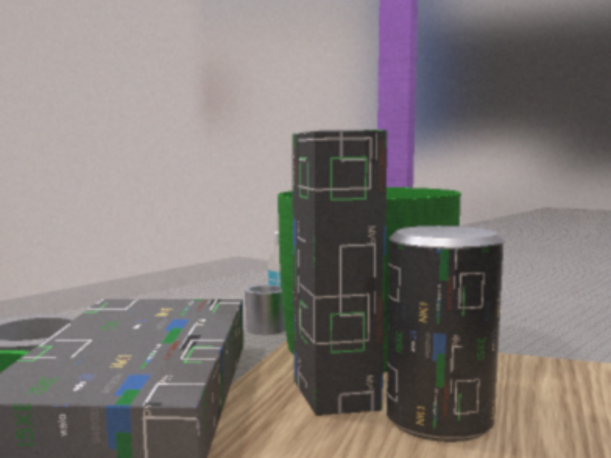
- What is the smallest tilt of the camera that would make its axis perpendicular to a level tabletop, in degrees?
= 83
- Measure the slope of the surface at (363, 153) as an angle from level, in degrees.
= 90
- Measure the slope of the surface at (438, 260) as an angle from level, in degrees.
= 90
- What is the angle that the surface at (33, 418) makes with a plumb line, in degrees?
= 0
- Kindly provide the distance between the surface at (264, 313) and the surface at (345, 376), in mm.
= 202
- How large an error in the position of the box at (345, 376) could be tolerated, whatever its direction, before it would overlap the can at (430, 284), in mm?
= 4
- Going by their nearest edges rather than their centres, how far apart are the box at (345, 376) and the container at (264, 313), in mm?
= 135
